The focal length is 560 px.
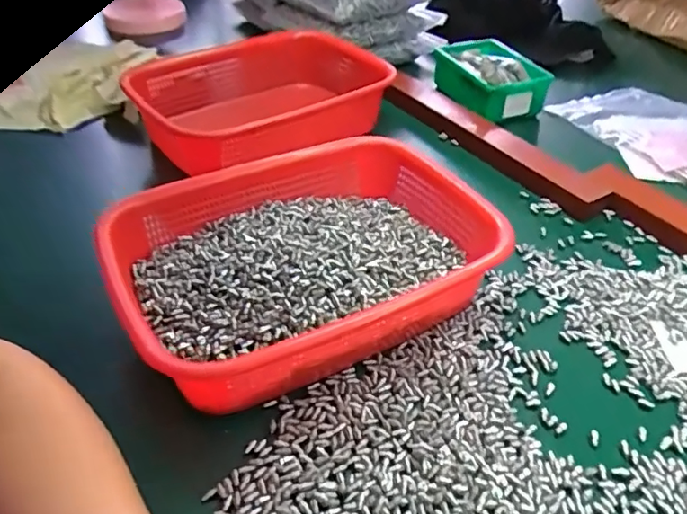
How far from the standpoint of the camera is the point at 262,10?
0.90 m

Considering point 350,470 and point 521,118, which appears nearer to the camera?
point 350,470

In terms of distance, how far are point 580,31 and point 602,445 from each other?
72.7 cm

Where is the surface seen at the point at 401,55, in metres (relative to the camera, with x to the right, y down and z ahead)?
(0.088, -0.307, 0.852)

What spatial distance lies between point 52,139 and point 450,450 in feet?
1.99

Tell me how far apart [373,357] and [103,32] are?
2.681ft

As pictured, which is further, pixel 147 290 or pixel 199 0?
pixel 199 0

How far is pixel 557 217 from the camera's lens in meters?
0.57

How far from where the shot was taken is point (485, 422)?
0.38m

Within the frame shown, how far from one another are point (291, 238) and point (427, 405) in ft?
0.55

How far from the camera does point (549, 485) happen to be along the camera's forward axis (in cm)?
34.3

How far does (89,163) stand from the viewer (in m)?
0.72

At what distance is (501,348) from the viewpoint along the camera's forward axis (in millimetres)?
429

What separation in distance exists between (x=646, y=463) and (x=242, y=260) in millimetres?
310

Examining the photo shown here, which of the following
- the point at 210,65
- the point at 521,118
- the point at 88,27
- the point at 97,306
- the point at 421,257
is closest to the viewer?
the point at 421,257

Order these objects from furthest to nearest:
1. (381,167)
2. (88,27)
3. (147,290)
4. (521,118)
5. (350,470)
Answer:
(88,27)
(521,118)
(381,167)
(147,290)
(350,470)

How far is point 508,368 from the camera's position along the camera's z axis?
0.41 meters

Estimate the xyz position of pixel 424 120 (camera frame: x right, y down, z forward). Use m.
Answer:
(0.105, -0.176, 0.722)

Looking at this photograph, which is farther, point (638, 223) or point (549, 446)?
point (638, 223)

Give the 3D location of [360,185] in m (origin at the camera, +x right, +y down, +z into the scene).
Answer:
(0.016, -0.069, 0.541)

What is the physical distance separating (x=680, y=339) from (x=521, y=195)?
0.703 feet

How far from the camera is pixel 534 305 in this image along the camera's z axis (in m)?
0.47

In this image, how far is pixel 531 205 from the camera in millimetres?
575
